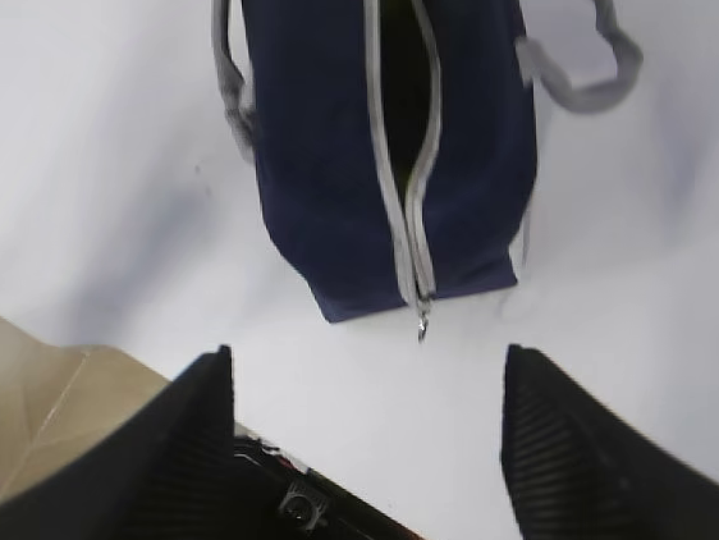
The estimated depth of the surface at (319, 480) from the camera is 43.5 cm.
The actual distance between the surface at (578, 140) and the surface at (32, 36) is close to 45.7 cm.
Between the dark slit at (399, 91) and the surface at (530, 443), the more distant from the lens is the dark slit at (399, 91).
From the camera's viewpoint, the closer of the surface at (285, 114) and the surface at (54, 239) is the surface at (285, 114).
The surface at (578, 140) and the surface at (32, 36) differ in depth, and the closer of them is the surface at (578, 140).
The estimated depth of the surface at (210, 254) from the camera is 47.3 cm.
